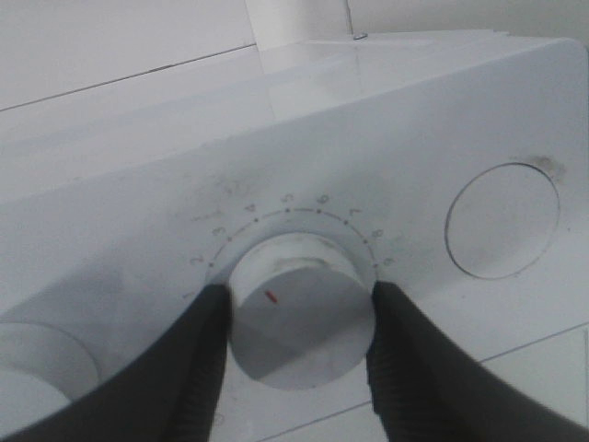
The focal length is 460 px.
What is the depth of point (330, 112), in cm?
11.1
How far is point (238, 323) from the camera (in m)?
0.11
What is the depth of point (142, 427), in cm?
6.1
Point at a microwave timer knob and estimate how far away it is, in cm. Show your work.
Location: (294, 336)
Opposite edges: (300, 232), (302, 388)
Span in pixels = sqrt((302 - 300)**2 + (388 - 232)**2) = 156 px
Physical span ~ 3.9 cm
Distance = focal length * physical span / span in pixels = 460 * 3.9 / 156 = 11.5 cm
